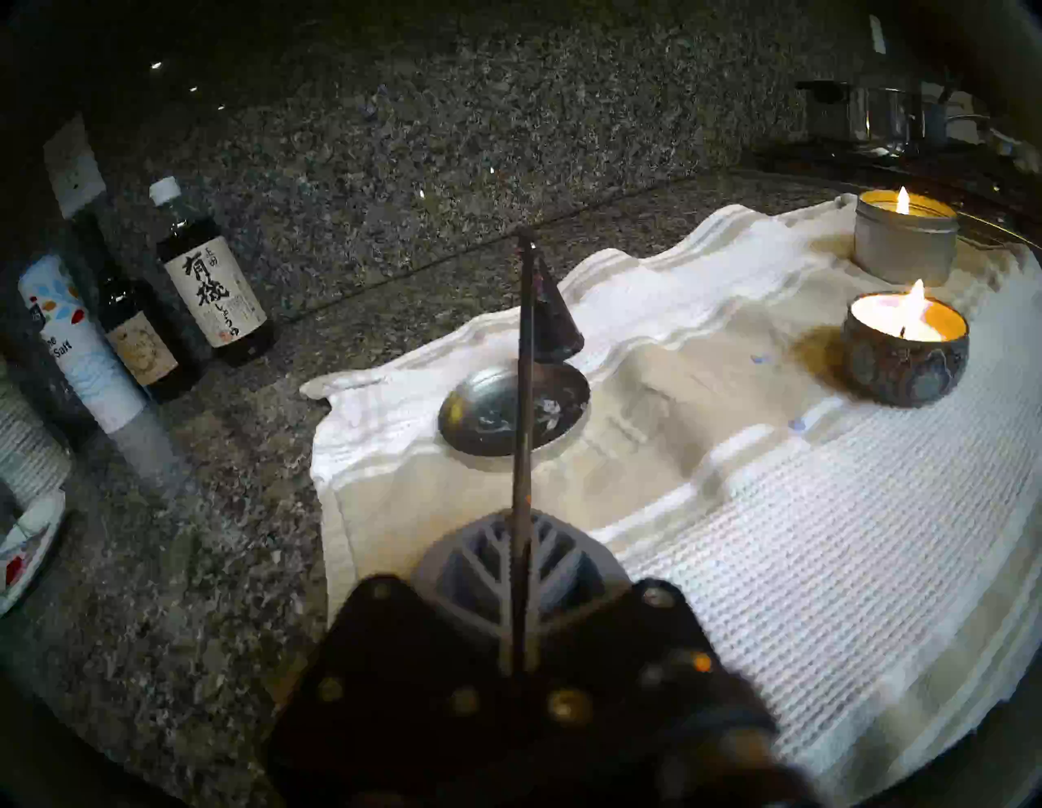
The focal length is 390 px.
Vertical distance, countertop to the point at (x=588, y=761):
70 mm
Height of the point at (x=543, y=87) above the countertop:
174 mm
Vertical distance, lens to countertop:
133 mm
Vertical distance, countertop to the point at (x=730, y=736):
64 mm
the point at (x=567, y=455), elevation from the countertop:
0 mm
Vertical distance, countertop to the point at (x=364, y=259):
38 mm
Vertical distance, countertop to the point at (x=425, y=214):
64 mm
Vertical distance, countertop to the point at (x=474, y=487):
0 mm
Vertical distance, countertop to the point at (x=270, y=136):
207 mm
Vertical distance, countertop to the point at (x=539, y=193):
42 mm
